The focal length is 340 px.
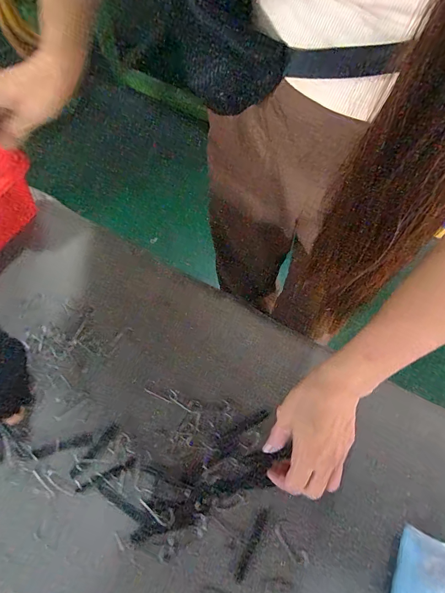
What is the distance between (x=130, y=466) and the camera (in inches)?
14.87

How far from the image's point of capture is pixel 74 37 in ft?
1.110

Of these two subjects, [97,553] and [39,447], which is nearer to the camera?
[97,553]

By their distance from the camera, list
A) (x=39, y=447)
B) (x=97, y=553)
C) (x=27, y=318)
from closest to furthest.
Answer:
(x=97, y=553), (x=39, y=447), (x=27, y=318)

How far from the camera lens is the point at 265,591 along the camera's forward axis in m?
0.339

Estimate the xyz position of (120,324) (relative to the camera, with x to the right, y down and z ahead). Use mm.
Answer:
(-131, 36, 438)

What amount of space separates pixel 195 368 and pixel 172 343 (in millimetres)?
44

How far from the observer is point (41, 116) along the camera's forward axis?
355 millimetres

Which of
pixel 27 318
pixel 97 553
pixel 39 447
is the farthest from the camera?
pixel 27 318

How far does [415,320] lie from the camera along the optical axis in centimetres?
27.3

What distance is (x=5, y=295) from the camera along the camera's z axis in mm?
446

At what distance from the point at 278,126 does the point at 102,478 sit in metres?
0.432

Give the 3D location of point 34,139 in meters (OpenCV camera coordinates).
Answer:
(-0.198, -0.166, 0.359)

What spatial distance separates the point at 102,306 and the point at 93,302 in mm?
14

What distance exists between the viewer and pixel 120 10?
33.8cm

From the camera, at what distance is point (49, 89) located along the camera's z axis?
348mm

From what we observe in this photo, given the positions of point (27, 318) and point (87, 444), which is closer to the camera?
point (87, 444)

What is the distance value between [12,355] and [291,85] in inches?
15.50

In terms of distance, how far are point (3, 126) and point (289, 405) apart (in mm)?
404

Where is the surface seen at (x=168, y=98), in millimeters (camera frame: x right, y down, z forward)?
(-61, -225, 387)

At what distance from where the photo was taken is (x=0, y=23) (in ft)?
3.135

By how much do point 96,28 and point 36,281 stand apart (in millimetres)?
302

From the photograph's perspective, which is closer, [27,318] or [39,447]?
[39,447]
